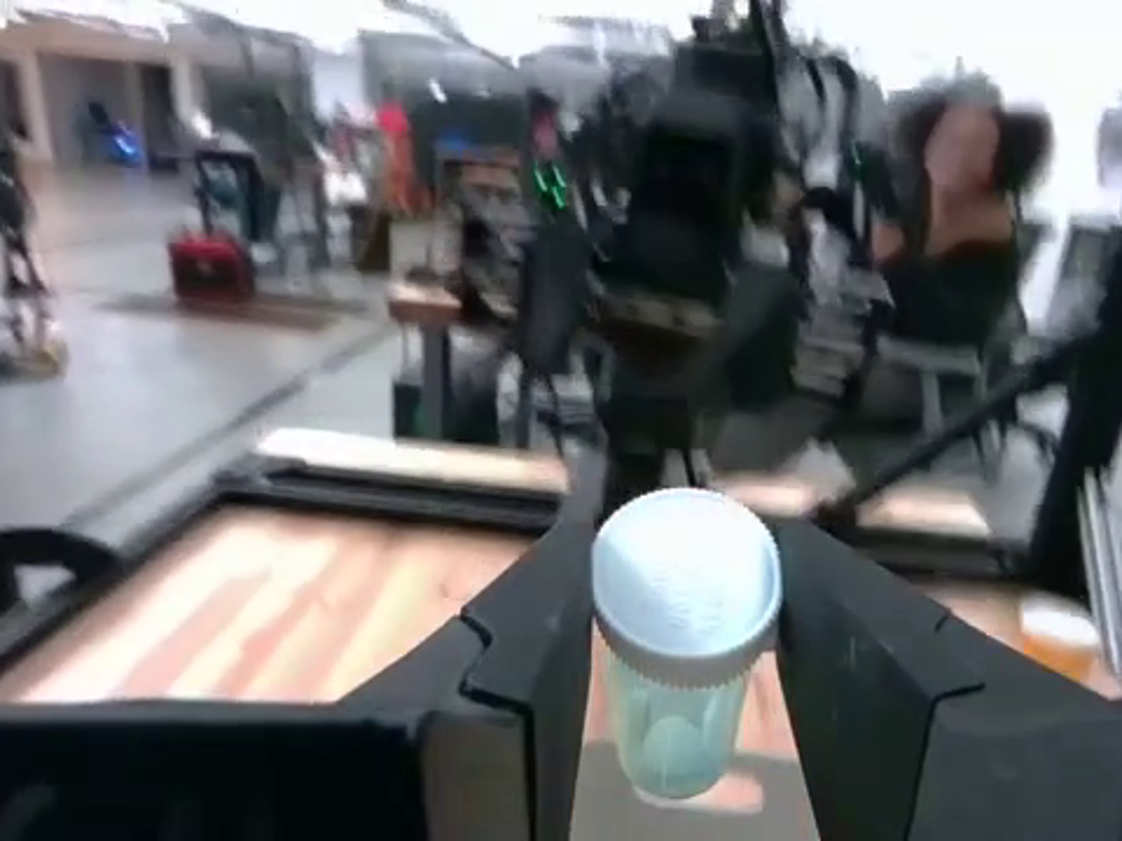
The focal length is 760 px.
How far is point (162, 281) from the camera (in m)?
5.167
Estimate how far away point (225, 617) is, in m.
0.533
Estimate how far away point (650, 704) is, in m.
0.103
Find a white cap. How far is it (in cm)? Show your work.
Location: (688, 587)
Edge pixels: (686, 489), (686, 685)
Size in the image = 685 - 489 = 196 px
Physical size: about 2.5 cm
Distance = focal length * physical size / size in the image = 760 * 2.5 / 196 = 9.7 cm
